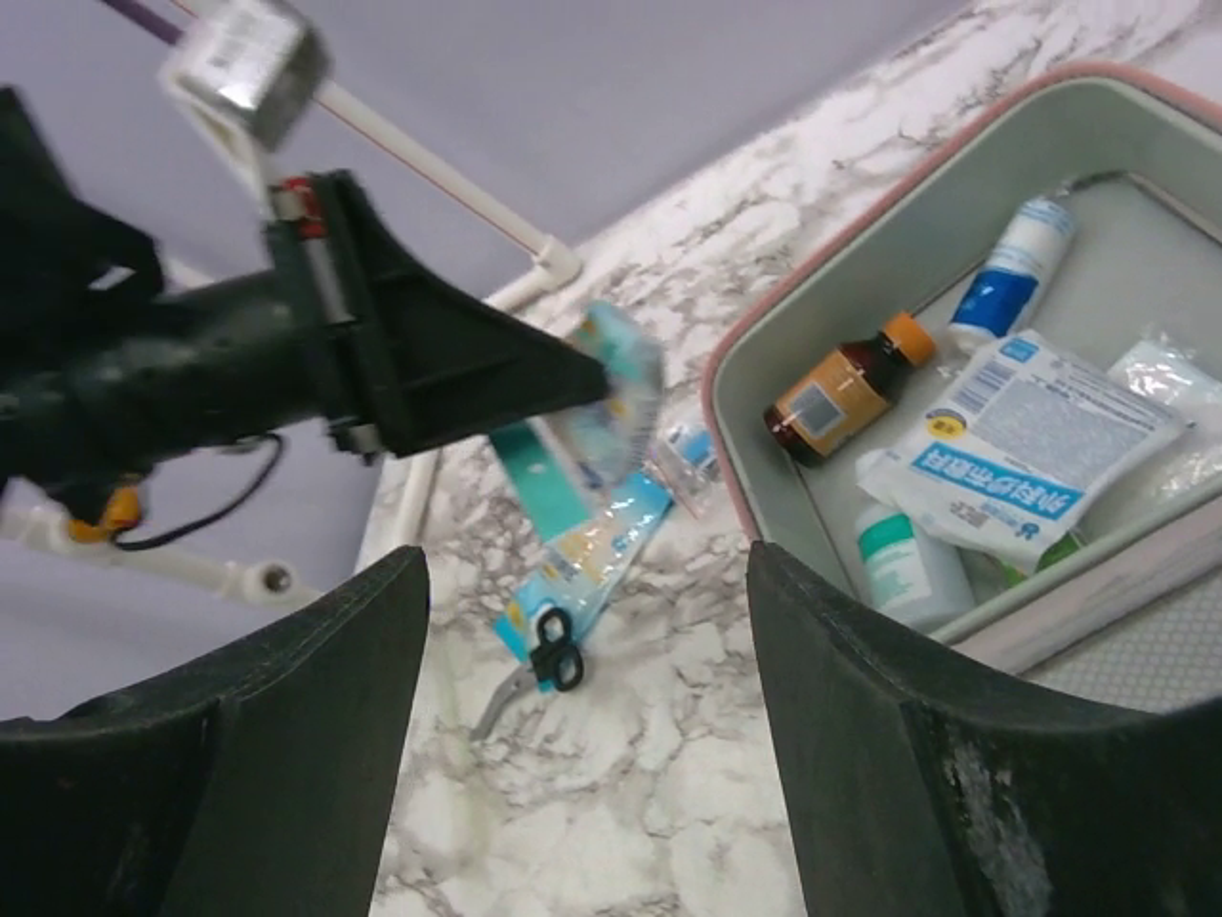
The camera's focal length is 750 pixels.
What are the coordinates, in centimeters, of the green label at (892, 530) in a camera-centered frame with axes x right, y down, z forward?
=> (13.2, 3.2, 35.6)
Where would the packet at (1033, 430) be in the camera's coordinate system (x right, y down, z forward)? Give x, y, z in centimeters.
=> (18.8, -1.4, 33.5)
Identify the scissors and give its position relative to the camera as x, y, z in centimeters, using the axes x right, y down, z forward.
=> (-4.3, 14.6, 55.4)
